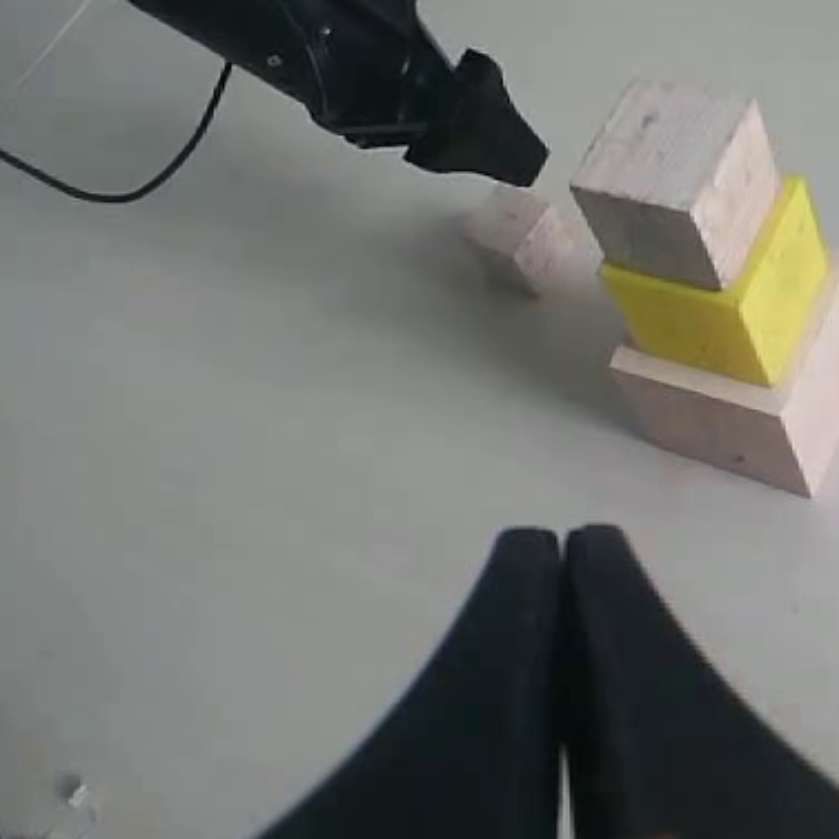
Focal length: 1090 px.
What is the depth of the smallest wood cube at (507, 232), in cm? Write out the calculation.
True size ≈ 5.2 cm
Edges: (477, 212), (556, 266)
Size in pixels = √((556 - 477)² + (266 - 212)²) = 96 px
Depth = focal length × true size / size in pixels = 1090 × 5.2 / 96 = 59.0 cm
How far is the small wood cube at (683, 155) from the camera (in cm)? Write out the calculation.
True size ≈ 6.8 cm
Edges: (648, 274), (703, 91)
Size in pixels = √((703 - 648)² + (274 - 91)²) = 191 px
Depth = focal length × true size / size in pixels = 1090 × 6.8 / 191 = 38.8 cm
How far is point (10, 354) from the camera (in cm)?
72.5
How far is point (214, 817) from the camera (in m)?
0.499
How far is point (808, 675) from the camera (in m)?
0.444
